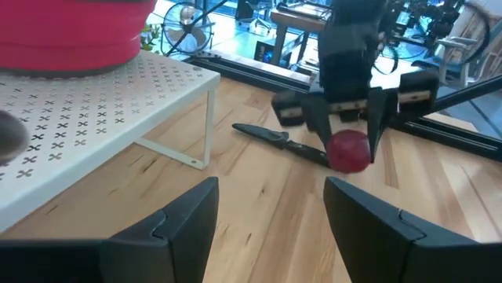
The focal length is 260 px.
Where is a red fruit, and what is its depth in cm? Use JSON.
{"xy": [347, 146], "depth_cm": 25.3}
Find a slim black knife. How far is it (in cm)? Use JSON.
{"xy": [274, 137], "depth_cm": 42.6}
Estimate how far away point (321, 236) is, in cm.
29.5
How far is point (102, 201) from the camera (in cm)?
28.3
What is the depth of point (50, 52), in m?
0.187
